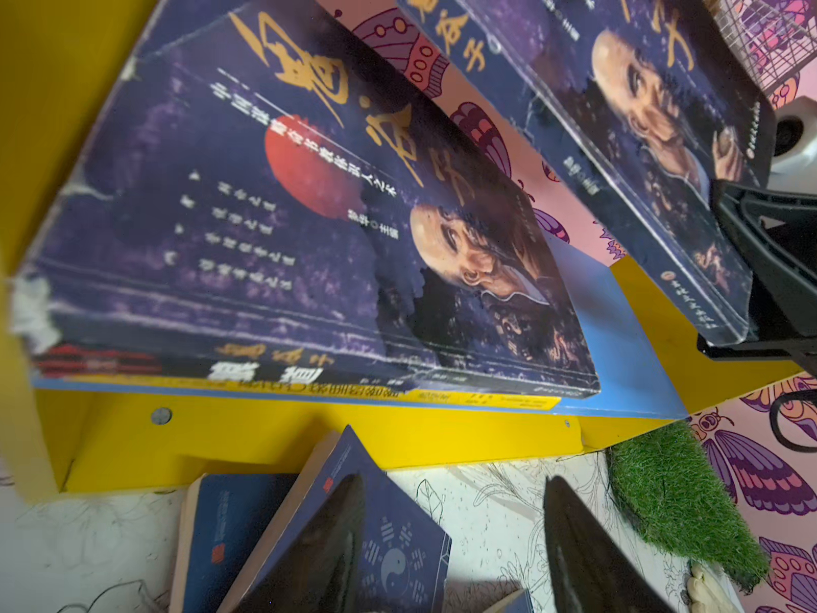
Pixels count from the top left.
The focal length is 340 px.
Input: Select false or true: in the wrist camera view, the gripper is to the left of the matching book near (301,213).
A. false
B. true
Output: A
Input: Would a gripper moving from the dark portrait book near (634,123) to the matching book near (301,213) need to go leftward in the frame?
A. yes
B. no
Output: A
